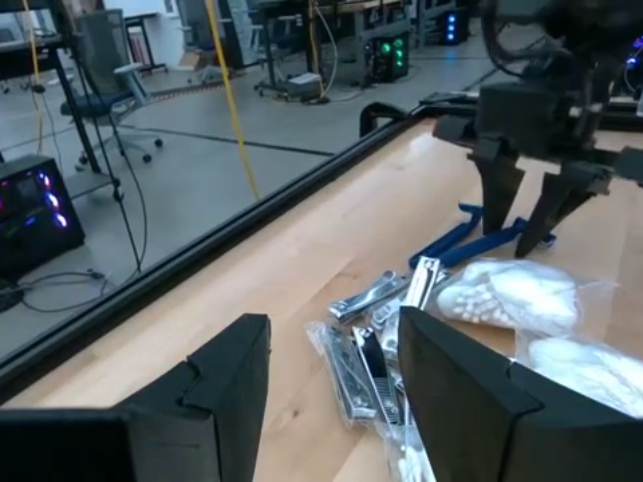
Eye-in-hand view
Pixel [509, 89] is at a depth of 30 centimeters.
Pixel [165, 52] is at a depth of 519 centimeters.
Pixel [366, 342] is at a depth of 28 centimeters.
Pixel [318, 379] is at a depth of 27 centimeters.
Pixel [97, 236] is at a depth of 227 centimeters.
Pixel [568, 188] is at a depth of 32 centimeters.
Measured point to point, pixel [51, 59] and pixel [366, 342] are 271 centimeters apart.
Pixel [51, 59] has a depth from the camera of 226 centimeters.
